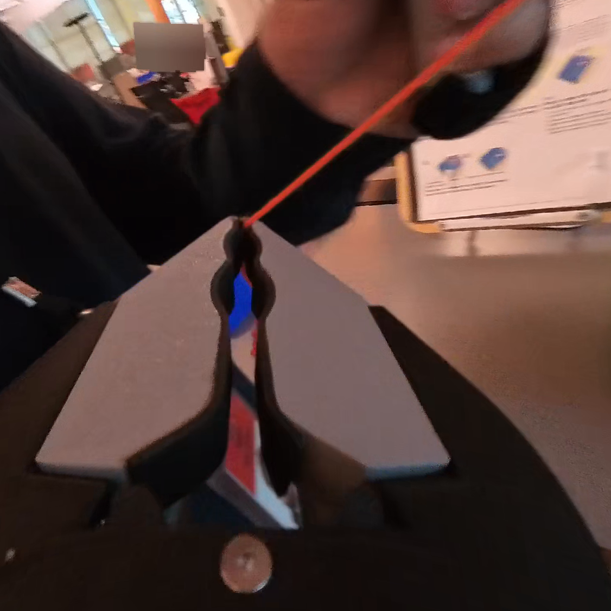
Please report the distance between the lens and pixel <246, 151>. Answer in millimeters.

Looks like 226 mm.

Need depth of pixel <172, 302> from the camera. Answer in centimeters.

Roughly 9.3 cm from the viewpoint.

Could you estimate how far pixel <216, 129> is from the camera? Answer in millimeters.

The depth is 237 mm.

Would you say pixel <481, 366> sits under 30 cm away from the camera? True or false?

false

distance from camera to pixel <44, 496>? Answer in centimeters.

Pixel <44, 496> sits about 5.8 cm away.

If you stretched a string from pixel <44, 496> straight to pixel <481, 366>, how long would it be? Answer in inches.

I get 24.3 in.

